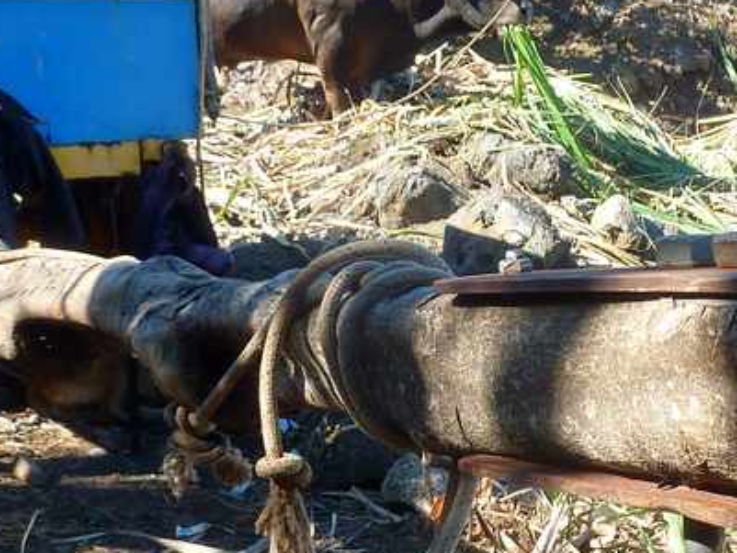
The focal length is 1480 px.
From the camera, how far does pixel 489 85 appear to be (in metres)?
10.3

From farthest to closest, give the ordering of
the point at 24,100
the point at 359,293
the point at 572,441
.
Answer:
the point at 24,100
the point at 359,293
the point at 572,441

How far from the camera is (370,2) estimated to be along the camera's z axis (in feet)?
37.3

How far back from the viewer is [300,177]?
8782 millimetres

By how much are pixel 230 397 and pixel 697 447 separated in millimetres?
1285

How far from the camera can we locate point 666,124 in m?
12.6

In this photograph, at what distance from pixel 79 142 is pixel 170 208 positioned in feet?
1.45

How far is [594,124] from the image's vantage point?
9.56m

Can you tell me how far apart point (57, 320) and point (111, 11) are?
7.66 ft

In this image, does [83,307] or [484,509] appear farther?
[484,509]

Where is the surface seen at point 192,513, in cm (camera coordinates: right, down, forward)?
(-52, 70, 447)

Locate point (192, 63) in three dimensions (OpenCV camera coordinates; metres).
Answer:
(-0.68, -0.82, 5.82)

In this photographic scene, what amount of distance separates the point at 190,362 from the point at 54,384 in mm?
2694

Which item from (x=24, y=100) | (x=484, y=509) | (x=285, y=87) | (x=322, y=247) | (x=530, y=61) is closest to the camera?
(x=484, y=509)

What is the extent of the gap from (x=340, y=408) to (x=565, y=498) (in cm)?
218

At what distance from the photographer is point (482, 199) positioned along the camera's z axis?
694 cm

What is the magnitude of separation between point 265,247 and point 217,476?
4.17 metres

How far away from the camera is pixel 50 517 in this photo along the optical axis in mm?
4379

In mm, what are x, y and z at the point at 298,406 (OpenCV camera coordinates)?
(-111, 210, 2420)

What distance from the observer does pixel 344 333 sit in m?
2.01

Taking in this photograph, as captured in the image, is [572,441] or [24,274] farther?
[24,274]

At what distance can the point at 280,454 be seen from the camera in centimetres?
222

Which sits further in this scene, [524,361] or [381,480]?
[381,480]
